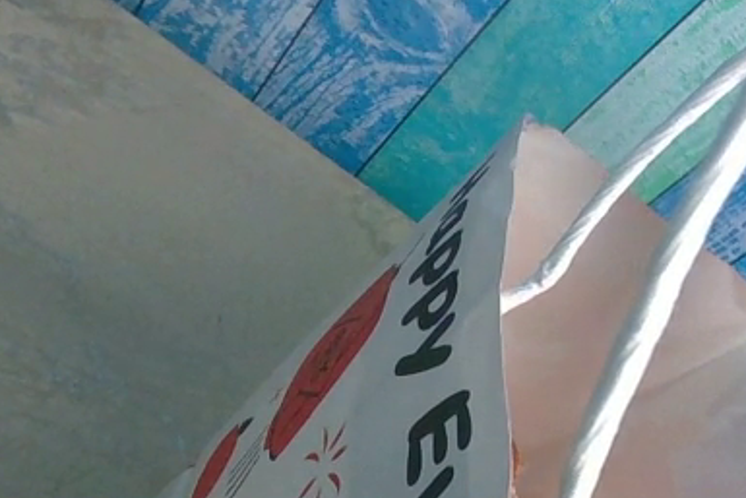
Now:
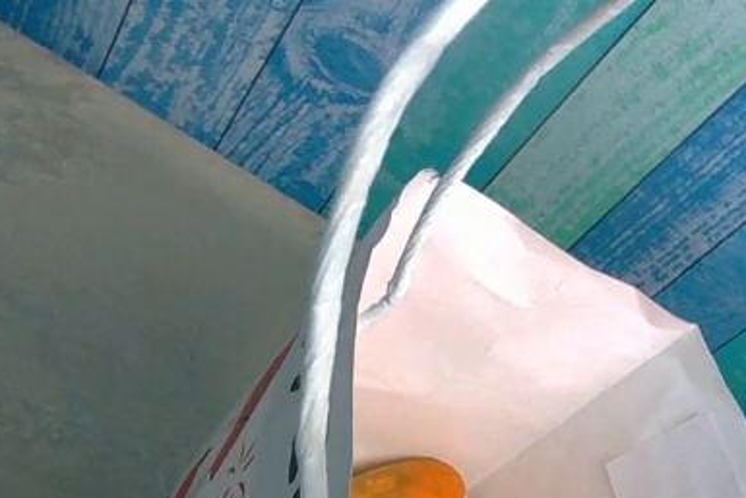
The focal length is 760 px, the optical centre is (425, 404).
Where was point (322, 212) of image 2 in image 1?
[359, 175]
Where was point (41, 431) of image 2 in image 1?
[59, 384]
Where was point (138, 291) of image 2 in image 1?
[167, 244]
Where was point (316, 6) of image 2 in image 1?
out of view
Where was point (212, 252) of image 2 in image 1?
[245, 209]
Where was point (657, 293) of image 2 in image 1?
hidden
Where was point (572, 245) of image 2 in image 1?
hidden
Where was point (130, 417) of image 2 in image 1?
[153, 376]
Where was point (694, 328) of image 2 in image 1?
out of view
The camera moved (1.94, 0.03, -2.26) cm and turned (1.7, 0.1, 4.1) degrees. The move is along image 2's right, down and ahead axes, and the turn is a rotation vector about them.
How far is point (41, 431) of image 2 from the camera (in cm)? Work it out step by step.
In image 1: (59, 384)
Lens distortion: small
With the camera's turn undone = (59, 384) rotated by (-1.7, -0.1, -4.1) degrees = (58, 433)
Disparity in x = 58 - 41 = 17 px
Pixels from centre = 58 - 425 = -367 px
Depth = (focal length * move right - pixels from centre * move ahead) / disparity = (760 * 1.94 - (-367) * (-2.26)) / 17 = (1474.4 - 829.42) / 17 = 644.98 / 17 = 37.9 cm
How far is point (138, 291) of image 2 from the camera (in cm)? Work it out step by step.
In image 1: (167, 244)
Lens distortion: small
With the camera's turn undone = (167, 244) rotated by (-1.7, -0.1, -4.1) degrees = (157, 286)
Disparity in x = 157 - 138 = 19 px
Pixels from centre = 157 - 425 = -268 px
Depth = (focal length * move right - pixels from centre * move ahead) / disparity = (760 * 1.94 - (-268) * (-2.26)) / 19 = (1474.4 - 605.68) / 19 = 868.72 / 19 = 45.7 cm
